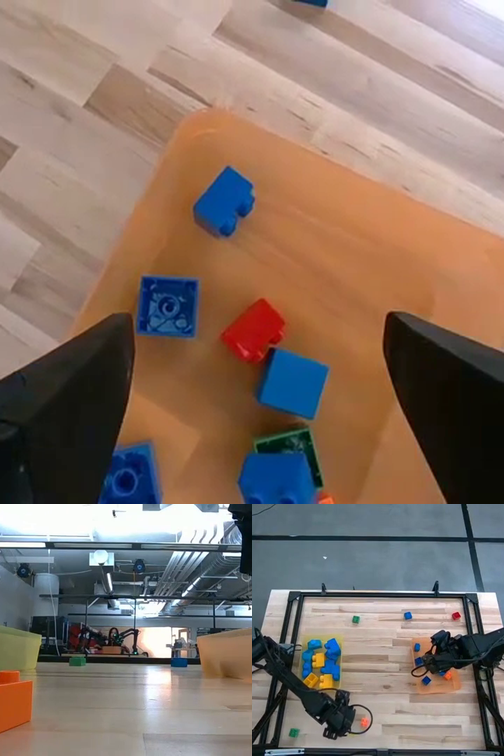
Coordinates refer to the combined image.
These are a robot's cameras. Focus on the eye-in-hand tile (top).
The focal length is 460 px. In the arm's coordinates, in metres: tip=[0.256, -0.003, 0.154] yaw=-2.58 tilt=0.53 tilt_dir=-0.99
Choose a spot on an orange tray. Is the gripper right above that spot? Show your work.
Orange tray: pixel (437, 266)
Spot straight below the gripper: (244, 333)
Offset right in the image: about 0.124 m
Offset up in the image: about 0.041 m
Image right, in the arm's axes = (cos(yaw), sin(yaw)) = (cos(-2.58), sin(-2.58)) = (-0.846, -0.533)
Image up, in the arm's axes = (-sin(yaw), cos(yaw)) = (0.533, -0.846)
Move = offset right * image right + offset up * image up = 0.124 * (-0.846, -0.533) + 0.041 * (0.533, -0.846) = (-0.083, -0.101) m
New position = tip + move = (0.256, -0.003) + (-0.083, -0.101) = (0.173, -0.104) m
Length of the move = sqrt((-0.083)^2 + (-0.101)^2) = 0.131 m
Lined up (within 0.02 m)? 0.131 >= 0.02, so no
